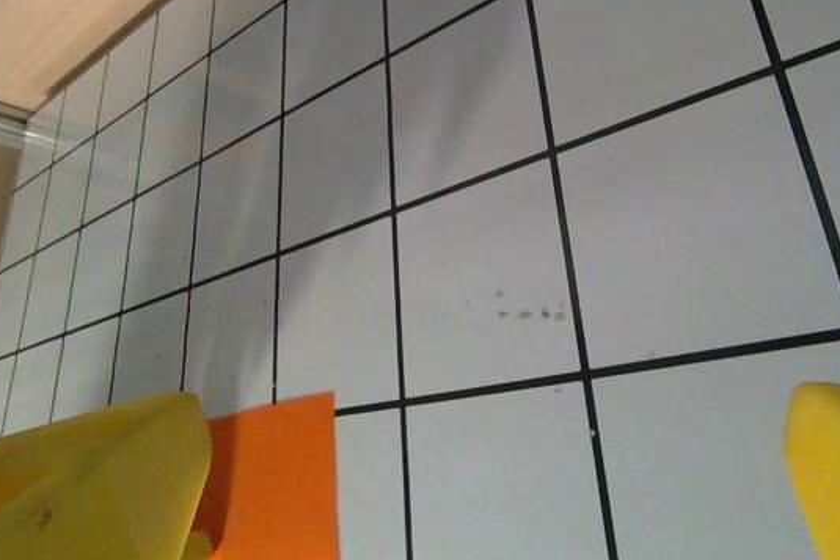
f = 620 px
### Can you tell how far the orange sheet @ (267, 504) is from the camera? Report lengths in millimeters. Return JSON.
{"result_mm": 338}

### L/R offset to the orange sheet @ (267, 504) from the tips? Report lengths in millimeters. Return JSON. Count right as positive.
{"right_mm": -118}

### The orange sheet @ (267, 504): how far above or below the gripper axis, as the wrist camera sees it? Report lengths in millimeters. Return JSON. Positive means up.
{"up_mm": -232}

